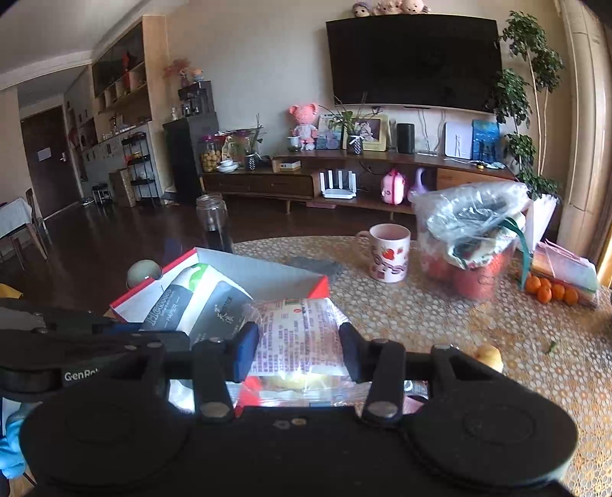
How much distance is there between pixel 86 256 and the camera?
209.0cm

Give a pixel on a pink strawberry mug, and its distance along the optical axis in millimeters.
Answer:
(388, 252), 509 millimeters

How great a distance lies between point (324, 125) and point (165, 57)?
2.065 meters

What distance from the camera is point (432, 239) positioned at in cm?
47.3

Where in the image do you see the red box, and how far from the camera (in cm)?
(323, 285), 38.2 cm

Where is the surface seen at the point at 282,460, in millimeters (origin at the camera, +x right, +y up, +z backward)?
(-3, -36, -43)

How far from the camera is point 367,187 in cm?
203.2

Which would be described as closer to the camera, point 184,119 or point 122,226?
point 184,119

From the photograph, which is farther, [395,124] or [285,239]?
[395,124]

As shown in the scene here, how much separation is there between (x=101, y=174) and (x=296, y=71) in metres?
3.398

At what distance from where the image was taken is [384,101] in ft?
5.419

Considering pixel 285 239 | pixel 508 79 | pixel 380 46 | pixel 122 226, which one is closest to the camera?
pixel 285 239

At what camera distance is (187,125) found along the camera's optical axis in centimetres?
219.5

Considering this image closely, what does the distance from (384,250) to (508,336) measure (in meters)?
0.277

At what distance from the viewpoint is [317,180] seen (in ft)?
6.463

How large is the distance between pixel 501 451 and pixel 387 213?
6.915 ft

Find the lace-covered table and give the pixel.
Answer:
[420,317]

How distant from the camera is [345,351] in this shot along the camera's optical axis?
0.382 feet

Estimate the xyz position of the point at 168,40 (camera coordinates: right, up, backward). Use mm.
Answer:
(-1449, 2430, -2169)

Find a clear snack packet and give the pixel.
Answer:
(298,332)

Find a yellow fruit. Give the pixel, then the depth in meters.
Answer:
(489, 355), 0.296 meters

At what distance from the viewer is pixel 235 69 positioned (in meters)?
2.073
